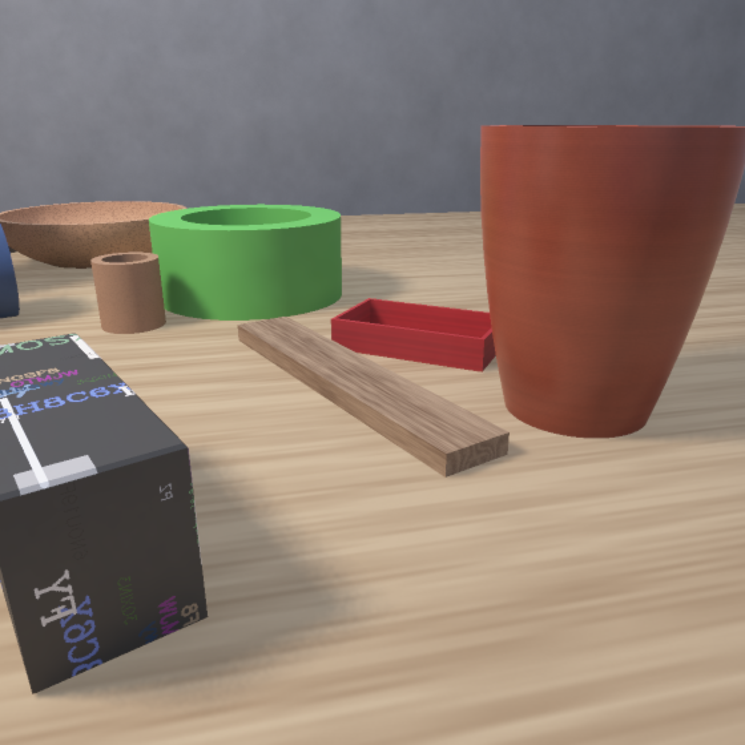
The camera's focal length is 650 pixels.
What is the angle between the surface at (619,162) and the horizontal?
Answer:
88°.
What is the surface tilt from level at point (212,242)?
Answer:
90°.
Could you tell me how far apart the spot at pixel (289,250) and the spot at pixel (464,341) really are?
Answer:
11.9 cm.
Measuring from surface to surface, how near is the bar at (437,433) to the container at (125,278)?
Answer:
4.9 cm.
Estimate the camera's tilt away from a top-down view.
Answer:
69°.
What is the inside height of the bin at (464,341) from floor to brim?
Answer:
1.3 cm.
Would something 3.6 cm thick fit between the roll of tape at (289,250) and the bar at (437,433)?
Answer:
No.
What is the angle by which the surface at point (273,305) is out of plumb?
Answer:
0°.
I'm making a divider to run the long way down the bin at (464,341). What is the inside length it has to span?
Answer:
6.9 cm.
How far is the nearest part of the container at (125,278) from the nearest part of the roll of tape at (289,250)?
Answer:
1.0 cm.
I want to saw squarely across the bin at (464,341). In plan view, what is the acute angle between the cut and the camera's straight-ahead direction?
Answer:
25°.
